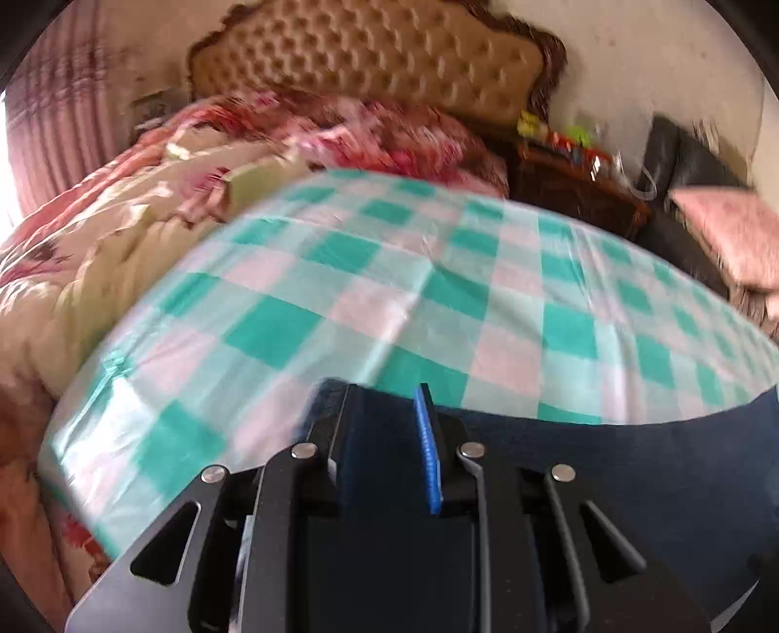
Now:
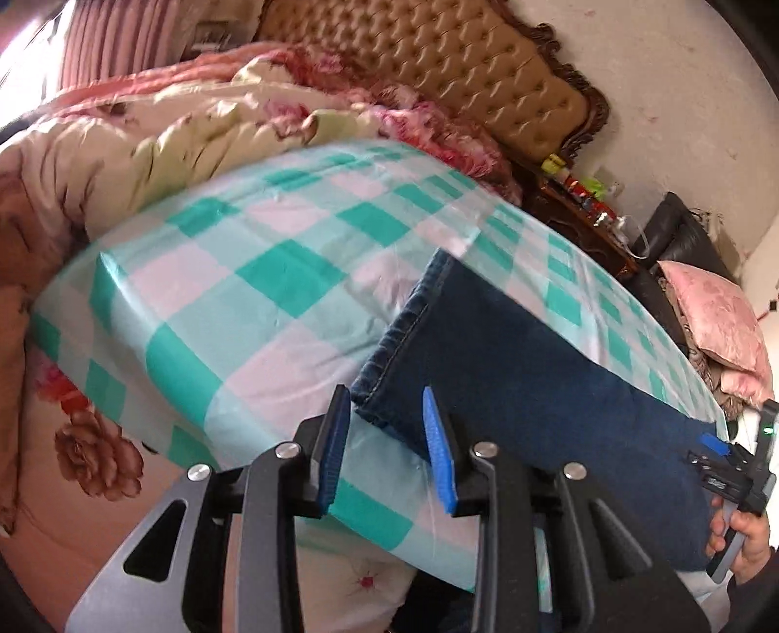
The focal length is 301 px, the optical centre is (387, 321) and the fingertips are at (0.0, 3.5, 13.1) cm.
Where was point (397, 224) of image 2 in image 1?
[302, 319]
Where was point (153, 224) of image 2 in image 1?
[78, 399]
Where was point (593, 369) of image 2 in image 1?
[616, 441]
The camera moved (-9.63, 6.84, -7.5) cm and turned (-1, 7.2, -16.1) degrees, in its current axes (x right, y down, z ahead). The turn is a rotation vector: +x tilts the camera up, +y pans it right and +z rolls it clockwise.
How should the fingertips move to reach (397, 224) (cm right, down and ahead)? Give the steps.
In image 1: (302, 319)
Lens distortion: small
Without the rotation = (302, 319) rotated by (1, -7.2, 16.1) degrees = (265, 284)
Shift in x = 265 - 397 = -132 px
Pixels from centre = 265 - 387 = -122 px
Depth = (focal length * move right - pixels from centre * move ahead) / shift = (301 * (-9.63) - (-122) * (-7.5)) / (-132) = (-2898.63 - 915) / (-132) = -3813.63 / (-132) = 28.9 cm
Right of the camera ≈ 1.0 cm
Down from the camera ≈ -9.6 cm
Offset = (right, down, depth) - fingertips = (1.0, -9.6, 28.9) - (0.0, 3.5, 13.1) = (1.0, -13.1, 15.8) cm
Would the fingertips close on that exact spot? no
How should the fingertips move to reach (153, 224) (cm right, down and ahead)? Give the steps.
In image 1: (78, 399)
Lens distortion: too large to triangulate
Estimated depth ≈ 18.7 cm
Right of the camera ≈ -19.8 cm
Down from the camera ≈ -8.2 cm
Offset = (right, down, depth) - fingertips = (-19.8, -8.2, 18.7) - (0.0, 3.5, 13.1) = (-19.8, -11.7, 5.6) cm
Would the fingertips close on that exact spot? no
